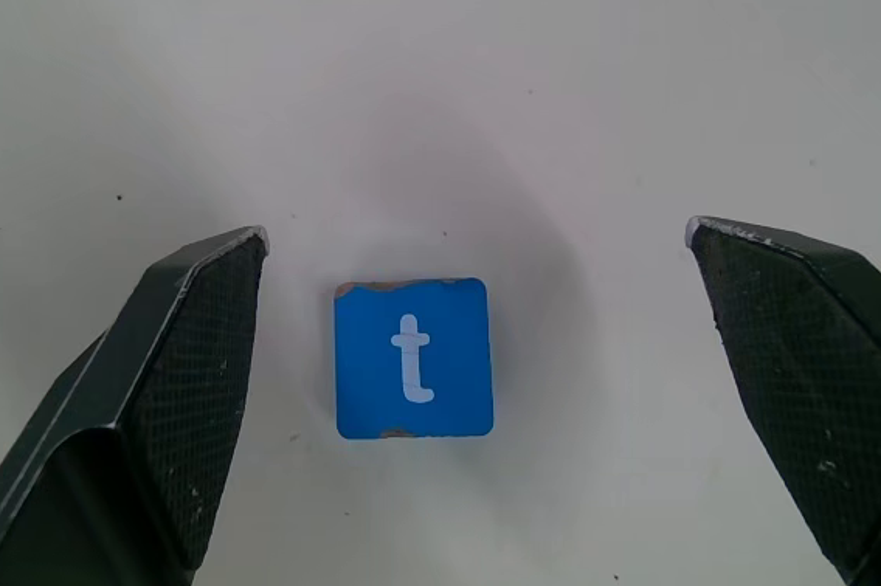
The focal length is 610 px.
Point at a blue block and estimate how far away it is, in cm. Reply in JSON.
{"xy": [411, 341], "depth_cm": 11.2}
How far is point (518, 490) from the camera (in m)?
0.12
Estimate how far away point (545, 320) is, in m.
0.13
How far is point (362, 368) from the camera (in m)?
0.11
